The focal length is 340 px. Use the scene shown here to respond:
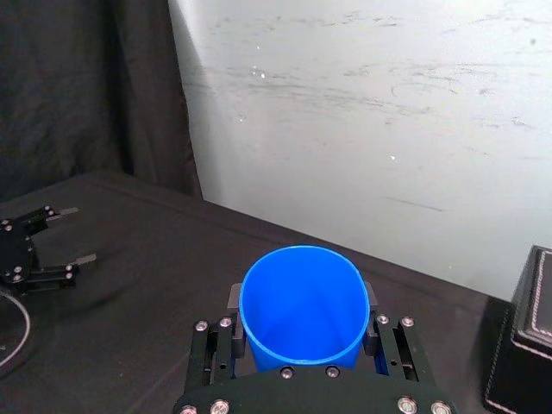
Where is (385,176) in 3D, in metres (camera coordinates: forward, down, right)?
(0.693, -0.074, 0.216)

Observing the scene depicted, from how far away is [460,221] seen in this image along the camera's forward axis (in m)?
0.64

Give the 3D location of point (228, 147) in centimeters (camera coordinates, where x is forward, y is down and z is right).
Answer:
(94.3, -18.1, -14.2)

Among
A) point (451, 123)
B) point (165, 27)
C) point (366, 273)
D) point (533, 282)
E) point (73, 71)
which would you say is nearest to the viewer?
point (533, 282)

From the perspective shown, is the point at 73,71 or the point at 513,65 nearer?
the point at 513,65

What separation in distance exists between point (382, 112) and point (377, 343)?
1.853 feet

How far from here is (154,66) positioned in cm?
77.6

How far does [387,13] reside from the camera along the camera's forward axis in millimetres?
560

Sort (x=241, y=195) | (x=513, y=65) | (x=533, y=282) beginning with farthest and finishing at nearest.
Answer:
(x=241, y=195) → (x=513, y=65) → (x=533, y=282)

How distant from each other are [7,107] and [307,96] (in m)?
0.59

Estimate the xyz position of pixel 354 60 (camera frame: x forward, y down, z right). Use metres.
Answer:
(0.629, -0.282, 0.139)

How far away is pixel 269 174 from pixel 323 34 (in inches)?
14.26

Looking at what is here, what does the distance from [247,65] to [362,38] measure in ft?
0.95

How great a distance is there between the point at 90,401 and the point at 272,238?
0.30m

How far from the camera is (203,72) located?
873 mm

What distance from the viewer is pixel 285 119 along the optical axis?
30.82 inches

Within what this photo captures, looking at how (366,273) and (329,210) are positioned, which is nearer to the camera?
(366,273)

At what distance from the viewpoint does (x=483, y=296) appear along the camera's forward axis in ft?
1.30

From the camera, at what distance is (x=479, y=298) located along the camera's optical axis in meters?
0.39

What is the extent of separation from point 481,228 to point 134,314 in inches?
23.41

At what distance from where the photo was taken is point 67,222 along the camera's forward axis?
1.976 ft

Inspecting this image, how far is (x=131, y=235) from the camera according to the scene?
55.8 cm

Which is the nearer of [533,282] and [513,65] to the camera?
[533,282]
